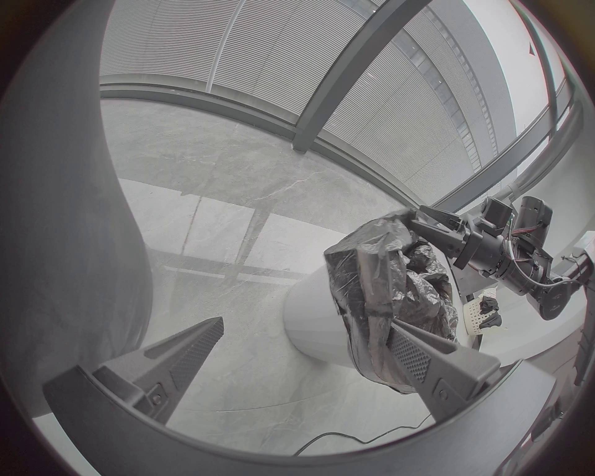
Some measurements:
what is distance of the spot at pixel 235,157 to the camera about 440 millimeters
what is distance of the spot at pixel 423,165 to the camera about 849 millimeters
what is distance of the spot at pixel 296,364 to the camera about 268 millimeters
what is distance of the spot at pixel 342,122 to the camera about 646 millimeters
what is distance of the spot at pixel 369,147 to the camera about 765 millimeters
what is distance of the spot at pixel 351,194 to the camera about 681 millimeters
